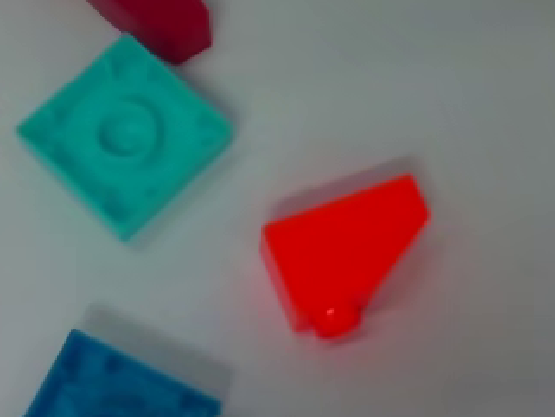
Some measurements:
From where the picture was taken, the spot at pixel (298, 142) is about 0.223m away.
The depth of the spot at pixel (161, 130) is 0.212m.
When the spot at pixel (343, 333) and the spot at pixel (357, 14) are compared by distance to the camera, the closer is the spot at pixel (343, 333).
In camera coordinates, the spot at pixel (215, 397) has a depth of 0.203m.
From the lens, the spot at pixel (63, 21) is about 0.230m away.
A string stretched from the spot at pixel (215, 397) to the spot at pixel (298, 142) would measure 0.056m.
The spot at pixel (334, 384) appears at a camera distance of 0.205m.
